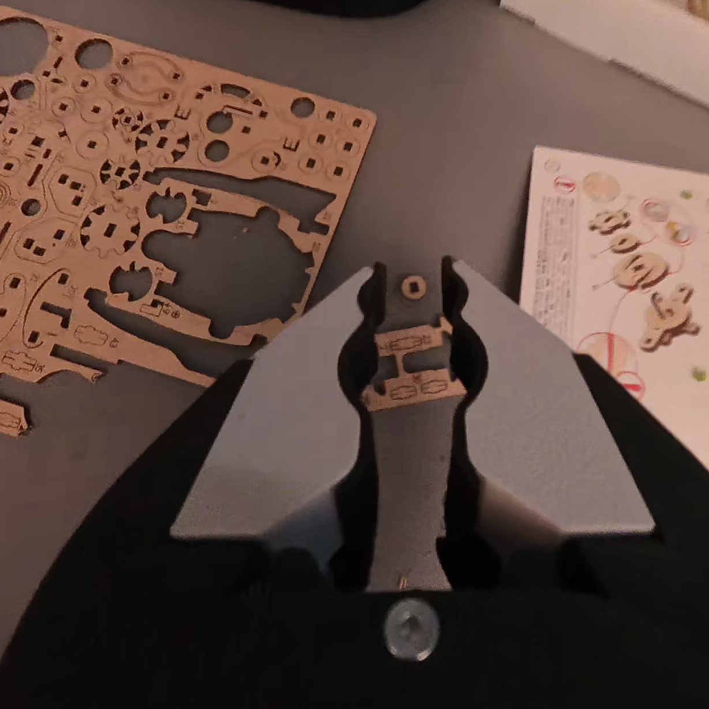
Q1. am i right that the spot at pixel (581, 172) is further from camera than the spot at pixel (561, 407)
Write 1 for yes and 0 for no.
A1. 1

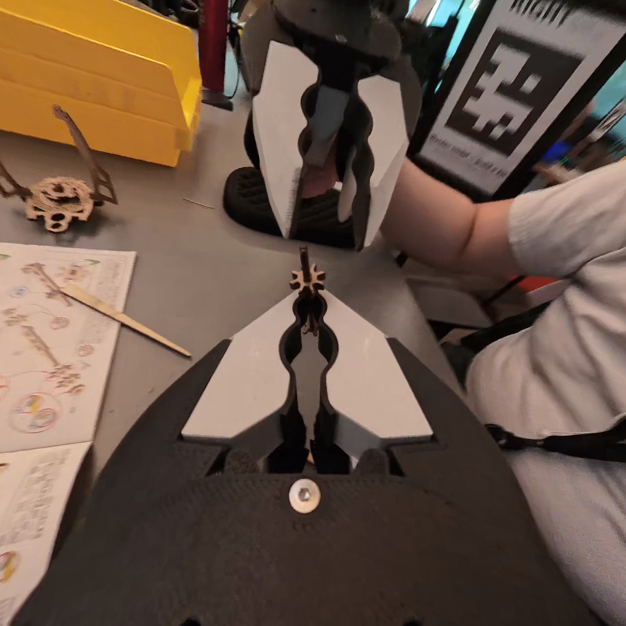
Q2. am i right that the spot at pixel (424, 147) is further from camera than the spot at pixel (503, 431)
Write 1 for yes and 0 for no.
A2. 1

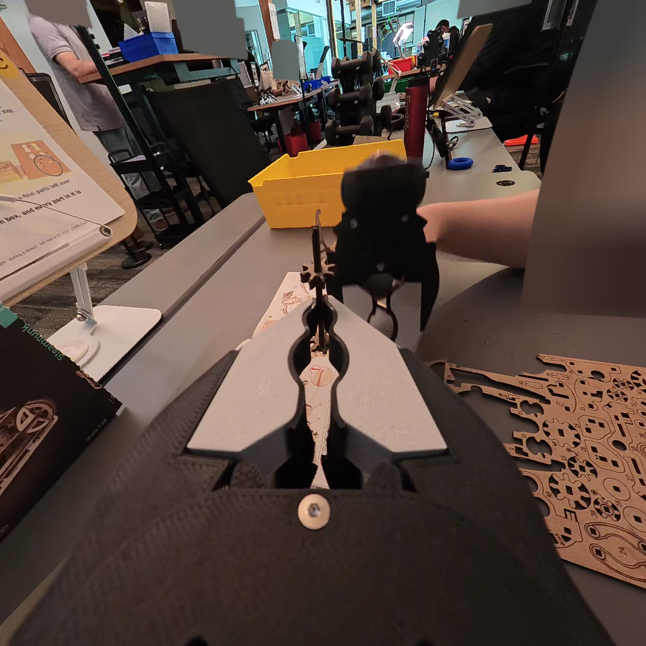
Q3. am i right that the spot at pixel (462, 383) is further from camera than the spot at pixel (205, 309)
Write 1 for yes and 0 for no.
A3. 0

